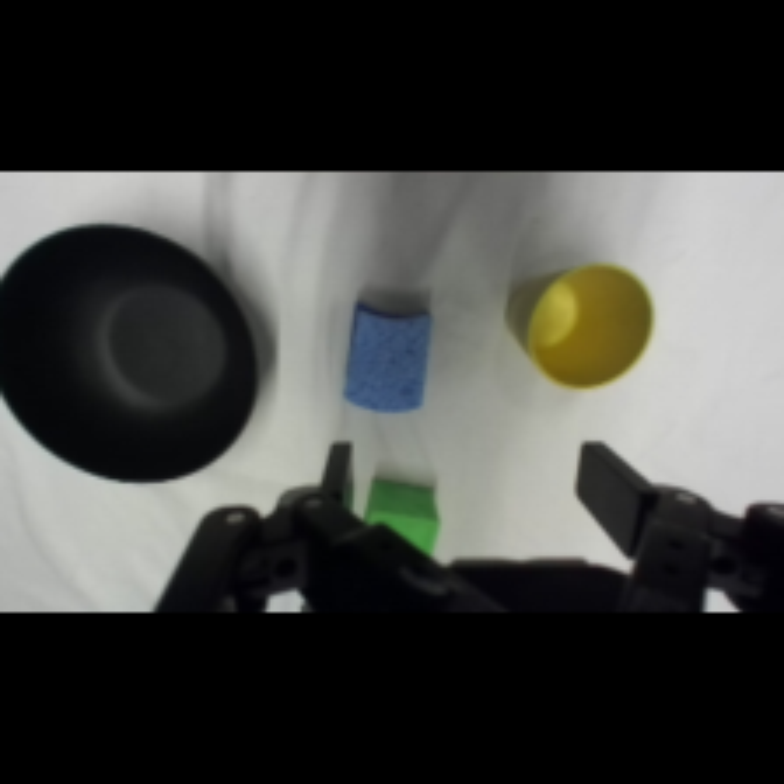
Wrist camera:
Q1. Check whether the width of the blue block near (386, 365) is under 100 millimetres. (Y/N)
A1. Y

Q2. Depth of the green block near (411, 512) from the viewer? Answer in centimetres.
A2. ~33.8 centimetres

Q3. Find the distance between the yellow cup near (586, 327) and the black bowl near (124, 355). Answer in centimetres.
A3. ~36.0 centimetres

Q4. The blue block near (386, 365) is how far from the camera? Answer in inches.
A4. ~12.0 inches

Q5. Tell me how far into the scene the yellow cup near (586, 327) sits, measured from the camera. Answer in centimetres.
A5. ~32.3 centimetres

